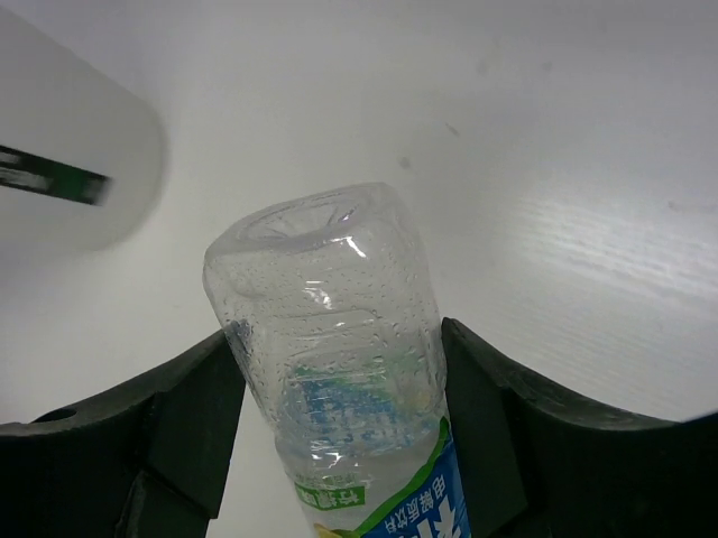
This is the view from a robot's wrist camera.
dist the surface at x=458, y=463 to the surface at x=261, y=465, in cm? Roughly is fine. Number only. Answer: 27
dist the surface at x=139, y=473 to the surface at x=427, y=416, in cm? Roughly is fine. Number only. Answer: 8
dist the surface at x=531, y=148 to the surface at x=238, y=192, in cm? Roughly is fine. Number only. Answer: 24
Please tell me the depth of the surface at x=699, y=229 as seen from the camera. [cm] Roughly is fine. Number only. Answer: 27
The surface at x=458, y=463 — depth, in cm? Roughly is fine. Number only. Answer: 13
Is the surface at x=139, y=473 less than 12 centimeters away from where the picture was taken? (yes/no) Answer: yes
